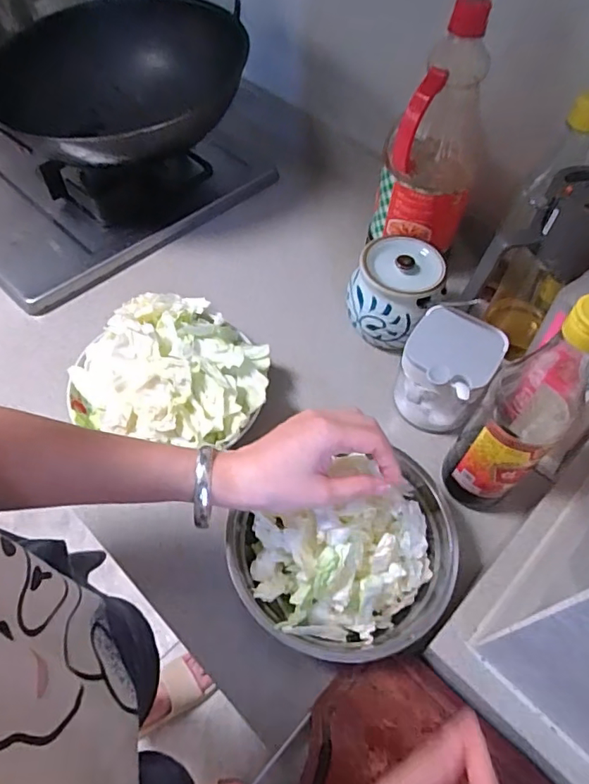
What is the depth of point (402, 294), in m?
0.53
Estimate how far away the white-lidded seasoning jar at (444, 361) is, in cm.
52.3
